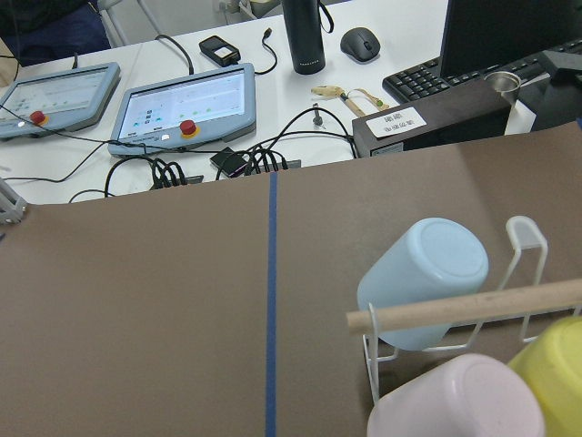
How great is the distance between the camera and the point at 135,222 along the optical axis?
569mm

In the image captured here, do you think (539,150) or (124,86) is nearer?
(539,150)

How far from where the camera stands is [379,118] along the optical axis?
66.6 centimetres

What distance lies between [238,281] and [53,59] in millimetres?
1318

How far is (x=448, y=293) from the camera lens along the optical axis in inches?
10.43

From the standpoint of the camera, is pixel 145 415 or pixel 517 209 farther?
pixel 517 209

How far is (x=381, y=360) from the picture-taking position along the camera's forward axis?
0.387 metres

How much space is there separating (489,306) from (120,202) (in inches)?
20.29

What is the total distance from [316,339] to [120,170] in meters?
0.573

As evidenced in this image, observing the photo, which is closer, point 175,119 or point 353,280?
point 353,280

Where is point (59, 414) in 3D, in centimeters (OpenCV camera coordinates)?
(-23.3, 19.8, 42.0)

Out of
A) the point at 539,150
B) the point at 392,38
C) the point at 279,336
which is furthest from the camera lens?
the point at 392,38

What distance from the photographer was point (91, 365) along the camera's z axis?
44.7 centimetres

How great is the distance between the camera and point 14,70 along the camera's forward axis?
44.95 inches

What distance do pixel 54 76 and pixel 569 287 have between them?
1.177 m

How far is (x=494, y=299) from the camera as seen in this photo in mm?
230

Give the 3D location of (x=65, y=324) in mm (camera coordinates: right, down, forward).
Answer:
(-262, 125, 487)

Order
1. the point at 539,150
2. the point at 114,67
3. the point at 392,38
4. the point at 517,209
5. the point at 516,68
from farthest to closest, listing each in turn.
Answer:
the point at 114,67
the point at 392,38
the point at 516,68
the point at 539,150
the point at 517,209

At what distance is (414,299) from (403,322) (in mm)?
51

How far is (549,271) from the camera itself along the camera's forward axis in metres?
0.419

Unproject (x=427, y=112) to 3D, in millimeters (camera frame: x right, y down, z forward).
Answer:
(212, -163, 656)

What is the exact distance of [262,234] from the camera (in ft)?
1.696

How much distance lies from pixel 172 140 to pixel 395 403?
25.91 inches
